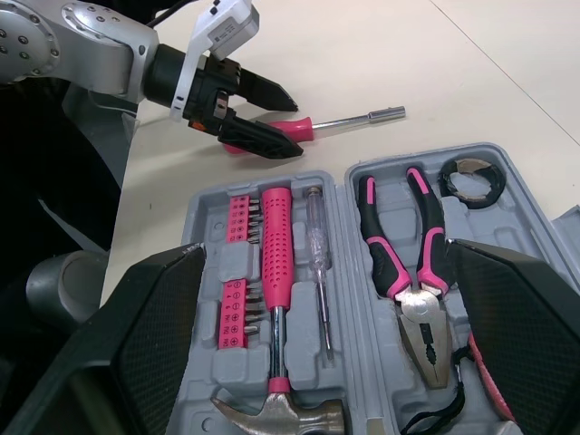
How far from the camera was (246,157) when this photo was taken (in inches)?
13.46

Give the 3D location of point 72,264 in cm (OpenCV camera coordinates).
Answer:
(-23.8, 4.7, 38.6)

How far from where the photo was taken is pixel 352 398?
0.185 metres

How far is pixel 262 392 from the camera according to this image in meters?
0.204

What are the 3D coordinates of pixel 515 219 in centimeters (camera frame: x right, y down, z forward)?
(15.3, -0.1, 23.7)

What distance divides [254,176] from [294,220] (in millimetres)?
76

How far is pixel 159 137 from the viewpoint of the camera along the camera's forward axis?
15.55 inches

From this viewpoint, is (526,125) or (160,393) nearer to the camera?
(160,393)

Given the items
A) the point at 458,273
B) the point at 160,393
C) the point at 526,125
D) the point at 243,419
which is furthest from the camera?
the point at 526,125

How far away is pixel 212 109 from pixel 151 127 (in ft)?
0.527

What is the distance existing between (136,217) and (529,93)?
38.1 centimetres

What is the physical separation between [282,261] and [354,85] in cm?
23.1

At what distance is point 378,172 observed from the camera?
280mm

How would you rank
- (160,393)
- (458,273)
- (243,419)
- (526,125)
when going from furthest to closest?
(526,125), (243,419), (458,273), (160,393)

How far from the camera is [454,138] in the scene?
30.4cm

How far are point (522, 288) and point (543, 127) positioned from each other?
0.294m

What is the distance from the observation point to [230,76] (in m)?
0.286

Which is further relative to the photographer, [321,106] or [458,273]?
[321,106]

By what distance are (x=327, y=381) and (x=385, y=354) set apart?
36mm

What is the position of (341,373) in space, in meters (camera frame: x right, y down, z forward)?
(0.029, 0.086, 0.199)

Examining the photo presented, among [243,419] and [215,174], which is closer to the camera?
[243,419]

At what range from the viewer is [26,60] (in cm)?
24.2

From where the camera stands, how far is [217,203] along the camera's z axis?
0.302 m
